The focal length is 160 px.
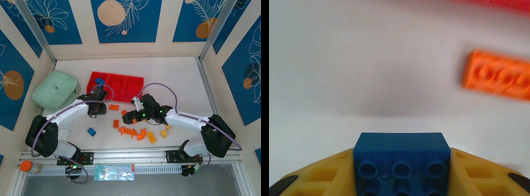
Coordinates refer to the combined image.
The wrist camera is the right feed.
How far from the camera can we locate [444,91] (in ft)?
0.47

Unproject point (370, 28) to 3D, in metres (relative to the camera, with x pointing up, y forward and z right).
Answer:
(0.058, 0.135, -0.025)

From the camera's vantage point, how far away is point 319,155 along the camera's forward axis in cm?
15.0

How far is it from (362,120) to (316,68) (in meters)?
0.06

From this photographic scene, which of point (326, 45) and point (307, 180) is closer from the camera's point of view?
point (307, 180)

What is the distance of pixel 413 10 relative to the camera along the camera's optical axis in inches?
5.24

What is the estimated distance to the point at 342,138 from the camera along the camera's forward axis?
0.15m

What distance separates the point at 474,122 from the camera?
0.15 meters

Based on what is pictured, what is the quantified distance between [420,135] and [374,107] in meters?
0.06

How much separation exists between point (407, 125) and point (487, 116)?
73 mm

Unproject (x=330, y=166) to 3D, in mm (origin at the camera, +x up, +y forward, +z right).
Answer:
(-31, 71, -31)

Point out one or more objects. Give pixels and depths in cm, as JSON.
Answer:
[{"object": "dark blue brick", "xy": [402, 163], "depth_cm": 7.3}]

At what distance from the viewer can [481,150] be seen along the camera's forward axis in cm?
14.9

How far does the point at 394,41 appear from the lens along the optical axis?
0.448ft

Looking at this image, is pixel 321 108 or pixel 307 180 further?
pixel 321 108

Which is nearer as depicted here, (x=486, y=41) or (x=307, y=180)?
(x=307, y=180)

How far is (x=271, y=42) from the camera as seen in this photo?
0.14 meters

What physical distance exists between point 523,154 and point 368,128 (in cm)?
14.8
